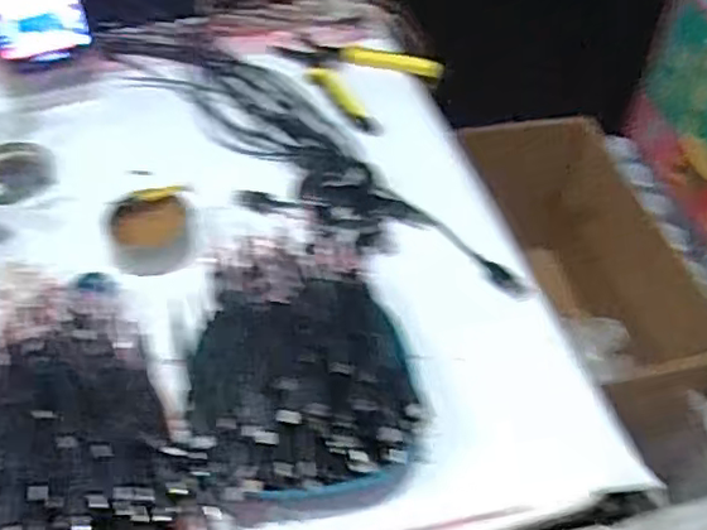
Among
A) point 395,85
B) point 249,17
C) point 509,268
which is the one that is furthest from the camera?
point 249,17

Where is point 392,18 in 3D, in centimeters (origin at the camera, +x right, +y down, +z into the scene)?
(3.9, -25.2, 76.8)

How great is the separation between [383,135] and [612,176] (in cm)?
33.6

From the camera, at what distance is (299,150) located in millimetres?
633

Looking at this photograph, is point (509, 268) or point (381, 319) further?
point (509, 268)

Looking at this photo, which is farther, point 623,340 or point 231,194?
point 623,340

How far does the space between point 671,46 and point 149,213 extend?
2.403 feet

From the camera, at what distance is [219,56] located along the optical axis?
2.386ft

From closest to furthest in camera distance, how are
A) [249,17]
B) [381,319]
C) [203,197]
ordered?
[381,319], [203,197], [249,17]

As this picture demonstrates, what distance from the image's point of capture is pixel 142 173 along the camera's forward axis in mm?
620

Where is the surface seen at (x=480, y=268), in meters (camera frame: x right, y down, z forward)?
(0.092, 0.002, 0.550)

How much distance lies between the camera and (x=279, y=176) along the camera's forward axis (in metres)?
0.61

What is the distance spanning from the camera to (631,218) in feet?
2.71

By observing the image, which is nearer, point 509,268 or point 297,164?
point 509,268

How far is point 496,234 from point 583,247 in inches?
16.58

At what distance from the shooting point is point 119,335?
1.480ft

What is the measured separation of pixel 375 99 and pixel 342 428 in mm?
355

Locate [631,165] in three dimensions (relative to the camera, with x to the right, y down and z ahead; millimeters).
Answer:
(380, -135, 1043)

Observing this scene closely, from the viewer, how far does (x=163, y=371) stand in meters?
0.44

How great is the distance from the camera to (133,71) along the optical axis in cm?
70.9

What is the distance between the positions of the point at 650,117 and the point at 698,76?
10.7 centimetres

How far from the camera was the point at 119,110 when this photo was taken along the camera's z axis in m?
0.68
